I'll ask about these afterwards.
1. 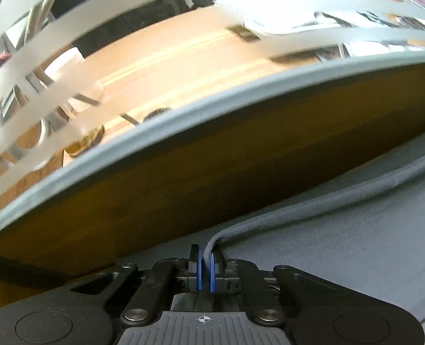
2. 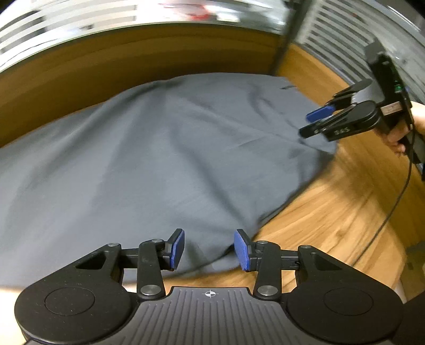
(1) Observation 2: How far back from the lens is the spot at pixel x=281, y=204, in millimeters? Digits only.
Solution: 250
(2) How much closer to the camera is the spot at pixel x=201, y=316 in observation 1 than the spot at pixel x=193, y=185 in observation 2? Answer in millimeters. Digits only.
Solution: 165
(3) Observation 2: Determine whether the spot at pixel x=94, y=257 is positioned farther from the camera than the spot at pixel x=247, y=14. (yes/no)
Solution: no
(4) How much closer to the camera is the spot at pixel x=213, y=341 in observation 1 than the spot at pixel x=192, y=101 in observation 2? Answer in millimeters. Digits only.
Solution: 252
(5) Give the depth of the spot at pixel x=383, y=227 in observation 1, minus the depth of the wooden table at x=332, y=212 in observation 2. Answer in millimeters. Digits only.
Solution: -137
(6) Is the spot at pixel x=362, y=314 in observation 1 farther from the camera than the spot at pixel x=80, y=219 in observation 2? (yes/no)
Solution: no
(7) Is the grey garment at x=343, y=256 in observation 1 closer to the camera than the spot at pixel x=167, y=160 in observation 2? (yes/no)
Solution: yes
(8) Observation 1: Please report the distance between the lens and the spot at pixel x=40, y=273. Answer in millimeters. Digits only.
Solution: 156
